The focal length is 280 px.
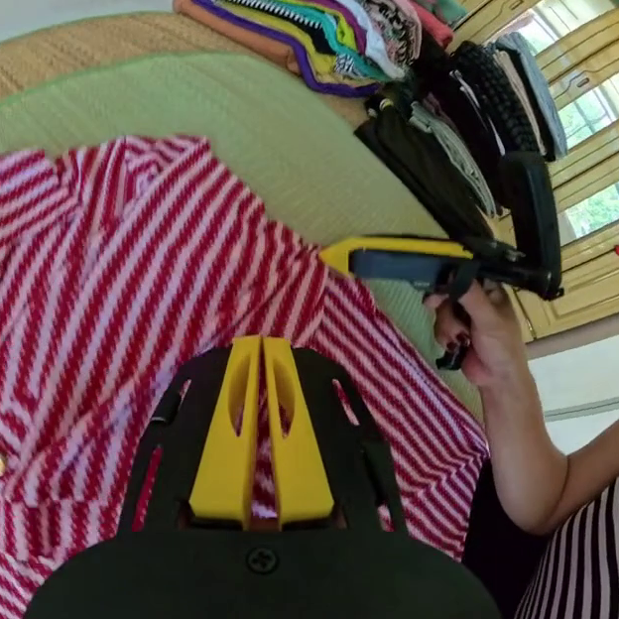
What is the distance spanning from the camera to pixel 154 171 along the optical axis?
192mm

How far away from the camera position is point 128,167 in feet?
0.59

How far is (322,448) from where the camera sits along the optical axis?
0.238 ft

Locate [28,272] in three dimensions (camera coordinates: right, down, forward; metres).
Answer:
(-0.172, -0.031, 0.117)

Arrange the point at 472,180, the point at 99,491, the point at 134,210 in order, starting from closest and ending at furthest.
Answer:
1. the point at 99,491
2. the point at 134,210
3. the point at 472,180

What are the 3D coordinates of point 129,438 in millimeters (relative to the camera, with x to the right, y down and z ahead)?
(-98, 70, 121)

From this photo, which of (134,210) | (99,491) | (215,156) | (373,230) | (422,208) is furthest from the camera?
(422,208)

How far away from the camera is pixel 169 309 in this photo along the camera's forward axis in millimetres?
162

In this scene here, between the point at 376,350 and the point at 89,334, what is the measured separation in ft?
0.74

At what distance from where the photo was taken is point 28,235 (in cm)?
12.2

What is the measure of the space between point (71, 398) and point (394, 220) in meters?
0.40

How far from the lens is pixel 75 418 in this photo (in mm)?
108

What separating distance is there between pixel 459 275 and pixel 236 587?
200 mm

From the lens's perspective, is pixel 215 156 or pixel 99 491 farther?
pixel 215 156

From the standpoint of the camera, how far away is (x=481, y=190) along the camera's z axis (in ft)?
2.34

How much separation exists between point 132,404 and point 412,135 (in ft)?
2.24

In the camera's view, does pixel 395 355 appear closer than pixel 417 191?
Yes

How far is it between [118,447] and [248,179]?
9.73 inches

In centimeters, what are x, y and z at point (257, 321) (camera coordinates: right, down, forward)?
(-3.6, 0.8, 19.4)

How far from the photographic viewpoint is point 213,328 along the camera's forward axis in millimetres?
173

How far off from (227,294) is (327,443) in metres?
0.14

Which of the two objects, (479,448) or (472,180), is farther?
(472,180)

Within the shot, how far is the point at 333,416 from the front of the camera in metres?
0.08
